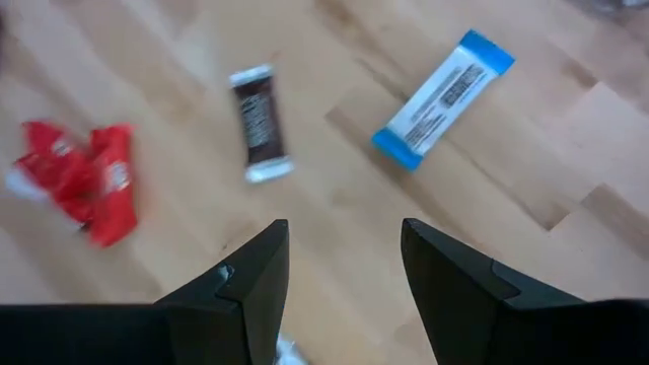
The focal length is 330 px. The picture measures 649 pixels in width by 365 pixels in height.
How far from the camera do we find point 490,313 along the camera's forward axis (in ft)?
0.202

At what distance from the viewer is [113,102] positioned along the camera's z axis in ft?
0.862

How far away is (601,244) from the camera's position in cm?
19.4

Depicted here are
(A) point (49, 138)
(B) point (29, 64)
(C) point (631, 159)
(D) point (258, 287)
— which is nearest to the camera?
(D) point (258, 287)

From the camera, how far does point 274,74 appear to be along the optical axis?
0.237 metres

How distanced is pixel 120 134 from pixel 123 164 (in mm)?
25

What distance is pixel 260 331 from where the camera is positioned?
0.071 m

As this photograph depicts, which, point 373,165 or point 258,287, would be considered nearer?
point 258,287

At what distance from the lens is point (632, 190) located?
19.2 cm

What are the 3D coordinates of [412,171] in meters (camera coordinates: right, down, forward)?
(0.058, -0.006, 0.217)

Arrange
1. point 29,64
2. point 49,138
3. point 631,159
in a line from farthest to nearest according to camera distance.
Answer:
point 29,64 > point 49,138 > point 631,159

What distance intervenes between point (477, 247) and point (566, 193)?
0.062 meters

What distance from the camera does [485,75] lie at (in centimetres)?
20.2

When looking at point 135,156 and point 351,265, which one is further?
point 135,156

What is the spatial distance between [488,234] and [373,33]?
5.97 inches

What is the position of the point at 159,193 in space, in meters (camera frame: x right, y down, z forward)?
(-0.126, 0.009, 0.252)

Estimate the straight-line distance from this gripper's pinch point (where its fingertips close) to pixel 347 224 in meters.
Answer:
0.115

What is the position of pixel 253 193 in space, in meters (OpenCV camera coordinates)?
(-0.051, 0.009, 0.237)

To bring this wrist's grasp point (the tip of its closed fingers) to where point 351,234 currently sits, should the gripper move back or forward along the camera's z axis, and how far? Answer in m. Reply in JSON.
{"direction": "forward", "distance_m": 0.114}

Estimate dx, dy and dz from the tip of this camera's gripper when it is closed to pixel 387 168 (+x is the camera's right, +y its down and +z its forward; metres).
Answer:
(0.032, -0.027, 0.111)

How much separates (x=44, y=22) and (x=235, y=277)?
1.122ft

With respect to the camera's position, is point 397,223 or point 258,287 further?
point 397,223

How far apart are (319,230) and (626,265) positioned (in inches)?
7.23

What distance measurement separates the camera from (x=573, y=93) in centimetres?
19.9

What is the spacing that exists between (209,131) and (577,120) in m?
0.244

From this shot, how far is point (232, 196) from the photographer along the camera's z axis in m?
0.240

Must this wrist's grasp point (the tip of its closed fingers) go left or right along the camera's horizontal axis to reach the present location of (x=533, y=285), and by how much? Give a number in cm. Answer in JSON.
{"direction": "right", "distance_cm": 3.0}
